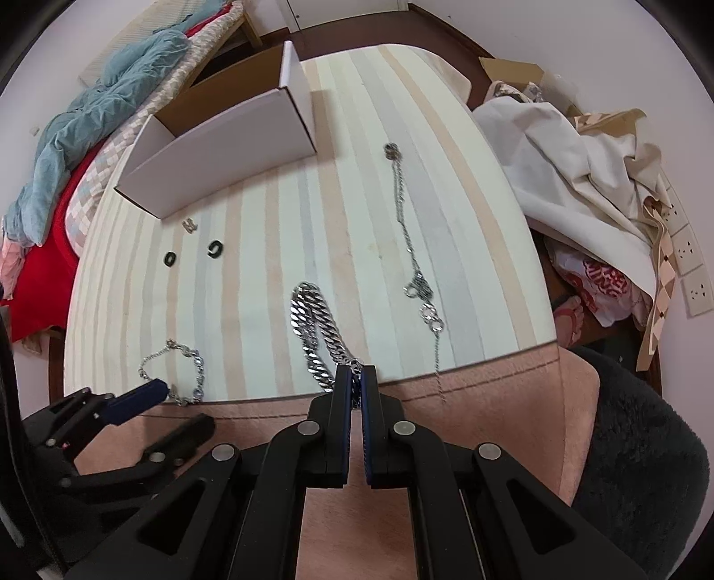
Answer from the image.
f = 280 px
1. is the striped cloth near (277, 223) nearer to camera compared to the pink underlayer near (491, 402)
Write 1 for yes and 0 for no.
0
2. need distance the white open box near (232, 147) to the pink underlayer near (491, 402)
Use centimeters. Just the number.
24.6
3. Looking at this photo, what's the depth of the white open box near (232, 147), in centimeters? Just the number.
17.2
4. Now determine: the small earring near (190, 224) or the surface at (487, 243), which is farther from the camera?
small earring near (190, 224)
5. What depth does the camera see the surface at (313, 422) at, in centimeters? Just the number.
8.0
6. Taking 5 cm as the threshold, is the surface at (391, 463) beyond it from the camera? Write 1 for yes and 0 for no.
1
